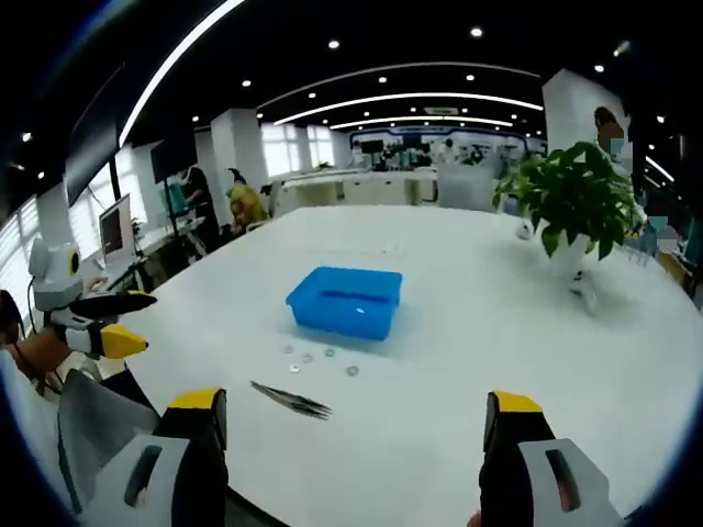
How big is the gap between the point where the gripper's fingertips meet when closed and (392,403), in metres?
0.134

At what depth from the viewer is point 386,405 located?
8.98 inches

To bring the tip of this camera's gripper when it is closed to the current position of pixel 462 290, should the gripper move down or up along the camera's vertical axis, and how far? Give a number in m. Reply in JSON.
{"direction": "up", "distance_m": 0.041}

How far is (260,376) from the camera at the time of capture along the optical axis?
10.34 inches

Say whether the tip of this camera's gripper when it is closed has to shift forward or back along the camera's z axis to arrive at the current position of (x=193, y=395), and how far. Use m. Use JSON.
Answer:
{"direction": "back", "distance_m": 0.051}

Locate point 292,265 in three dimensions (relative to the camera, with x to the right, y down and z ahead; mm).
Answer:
(-140, -32, 509)

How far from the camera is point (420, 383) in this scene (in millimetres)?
249

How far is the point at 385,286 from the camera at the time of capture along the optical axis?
0.383 m

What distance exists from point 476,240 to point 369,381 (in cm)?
53.4

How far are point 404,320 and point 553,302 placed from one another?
33.4 centimetres

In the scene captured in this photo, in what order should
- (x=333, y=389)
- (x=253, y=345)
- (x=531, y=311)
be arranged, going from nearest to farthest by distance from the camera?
(x=333, y=389) → (x=253, y=345) → (x=531, y=311)

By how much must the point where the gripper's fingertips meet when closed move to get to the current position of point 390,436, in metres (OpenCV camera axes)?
(0.032, 0.098, 0.070)

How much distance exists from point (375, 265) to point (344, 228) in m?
0.249

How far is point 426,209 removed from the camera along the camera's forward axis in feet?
2.886

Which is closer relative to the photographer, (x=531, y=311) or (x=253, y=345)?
(x=253, y=345)

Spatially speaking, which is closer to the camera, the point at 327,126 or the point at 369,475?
the point at 369,475

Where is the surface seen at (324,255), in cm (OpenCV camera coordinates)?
(-7.1, -5.7, 54.4)

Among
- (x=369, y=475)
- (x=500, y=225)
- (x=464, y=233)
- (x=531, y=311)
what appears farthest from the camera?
(x=500, y=225)

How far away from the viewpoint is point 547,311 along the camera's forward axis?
1.085 feet

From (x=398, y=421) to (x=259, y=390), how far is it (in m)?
0.166

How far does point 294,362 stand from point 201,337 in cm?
17.9

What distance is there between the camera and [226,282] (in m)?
0.458

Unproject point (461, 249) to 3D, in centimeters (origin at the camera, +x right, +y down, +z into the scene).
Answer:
(27.7, -7.7, 55.2)

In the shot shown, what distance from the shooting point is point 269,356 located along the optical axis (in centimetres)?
29.2

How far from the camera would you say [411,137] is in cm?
402.8

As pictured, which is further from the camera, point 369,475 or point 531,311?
point 531,311

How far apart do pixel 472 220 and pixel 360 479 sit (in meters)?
0.852
